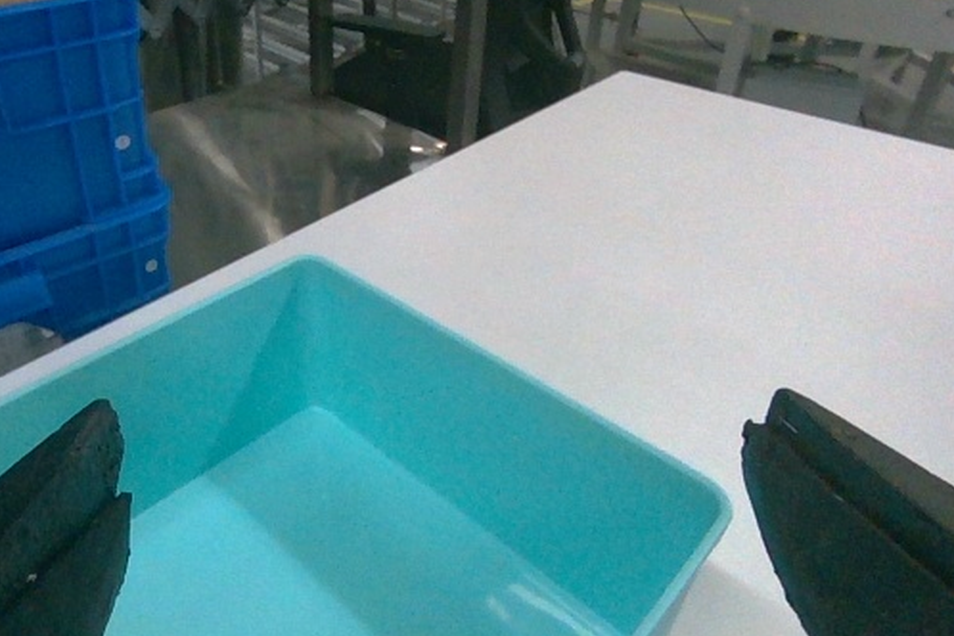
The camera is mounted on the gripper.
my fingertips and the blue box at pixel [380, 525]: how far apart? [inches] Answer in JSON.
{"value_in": 12.0}

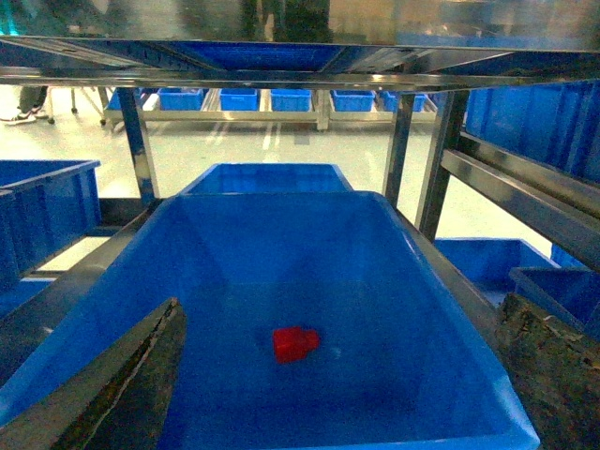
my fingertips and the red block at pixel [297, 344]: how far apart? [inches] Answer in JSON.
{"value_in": 15.9}

